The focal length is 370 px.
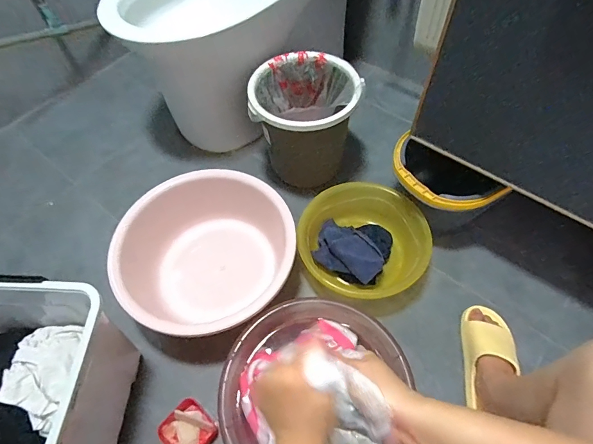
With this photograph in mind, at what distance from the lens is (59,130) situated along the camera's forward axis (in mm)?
1163

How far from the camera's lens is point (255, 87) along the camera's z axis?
852 millimetres

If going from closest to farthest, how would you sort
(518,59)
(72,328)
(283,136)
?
(518,59) < (72,328) < (283,136)

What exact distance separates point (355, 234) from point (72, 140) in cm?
93.0

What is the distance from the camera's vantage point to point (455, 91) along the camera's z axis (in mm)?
691

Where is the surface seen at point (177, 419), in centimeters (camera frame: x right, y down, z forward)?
(-22.8, 37.8, 70.1)

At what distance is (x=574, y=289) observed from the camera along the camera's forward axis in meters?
0.82

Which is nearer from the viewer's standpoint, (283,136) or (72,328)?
(72,328)

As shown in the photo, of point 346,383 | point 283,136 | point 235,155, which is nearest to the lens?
point 346,383

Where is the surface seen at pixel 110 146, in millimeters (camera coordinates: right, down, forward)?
(-569, -230, 1117)

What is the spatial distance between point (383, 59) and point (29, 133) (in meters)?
1.17

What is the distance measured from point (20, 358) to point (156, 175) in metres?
0.58

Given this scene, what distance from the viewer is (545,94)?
592 millimetres

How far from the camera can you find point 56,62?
3.916 feet

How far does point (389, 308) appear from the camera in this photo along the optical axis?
78.3 cm

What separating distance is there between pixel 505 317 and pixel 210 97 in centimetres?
90.5

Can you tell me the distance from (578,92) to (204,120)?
2.707 ft

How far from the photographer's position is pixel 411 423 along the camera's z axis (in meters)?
0.31

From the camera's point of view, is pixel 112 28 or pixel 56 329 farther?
pixel 112 28

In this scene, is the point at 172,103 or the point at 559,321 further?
the point at 172,103

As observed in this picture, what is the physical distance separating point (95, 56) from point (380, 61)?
38.25 inches

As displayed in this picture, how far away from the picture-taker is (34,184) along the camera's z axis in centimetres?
107.0

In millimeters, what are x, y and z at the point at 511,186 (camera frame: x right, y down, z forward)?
(411, -68, 699)
